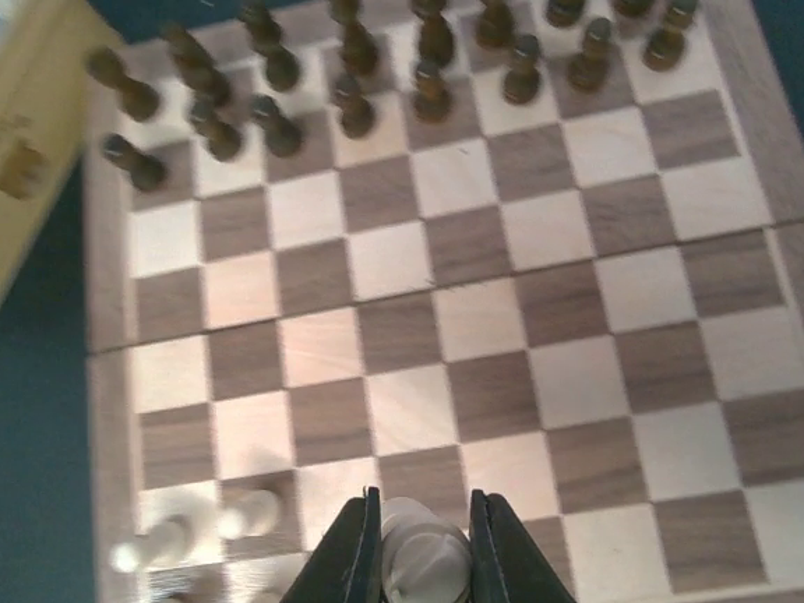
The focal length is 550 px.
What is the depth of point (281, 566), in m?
0.196
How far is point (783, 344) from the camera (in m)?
0.189
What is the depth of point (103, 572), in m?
0.205
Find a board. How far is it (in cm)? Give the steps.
Pixel: (529, 303)
Edges: (104, 355), (789, 279)
Apparent span = sqrt((789 - 104)^2 + (355 - 279)^2) = 689 px
Real span: about 26.2 cm
Distance = focal length * real span / apparent span = 550 * 26.2 / 689 = 20.9 cm
